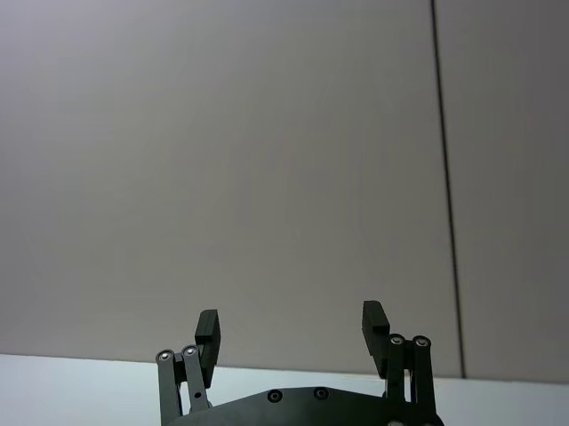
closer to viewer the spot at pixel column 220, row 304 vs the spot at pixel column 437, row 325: the spot at pixel column 437, row 325
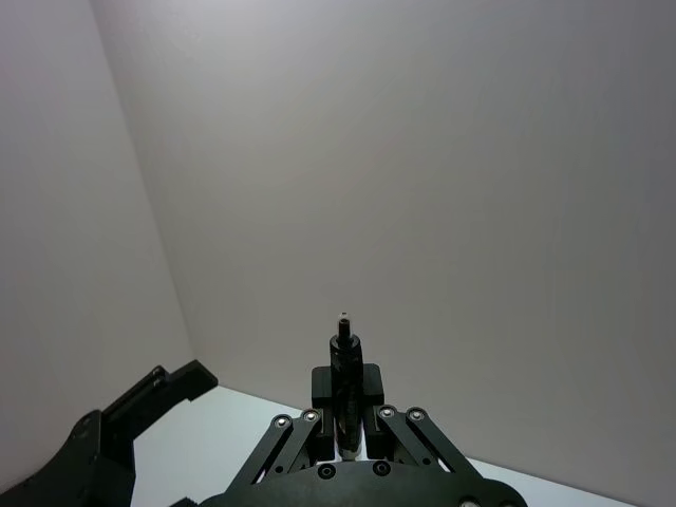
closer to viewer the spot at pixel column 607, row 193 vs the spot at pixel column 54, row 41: the spot at pixel column 607, row 193
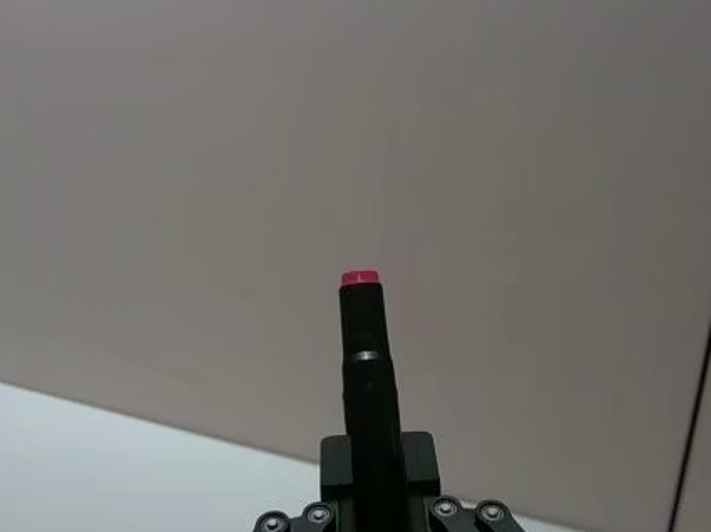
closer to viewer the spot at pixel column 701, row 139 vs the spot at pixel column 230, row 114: the spot at pixel column 701, row 139
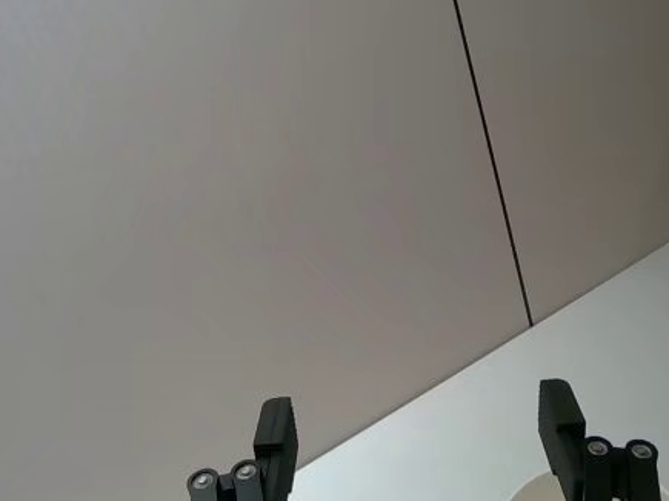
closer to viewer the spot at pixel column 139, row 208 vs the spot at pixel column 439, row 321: the spot at pixel column 139, row 208
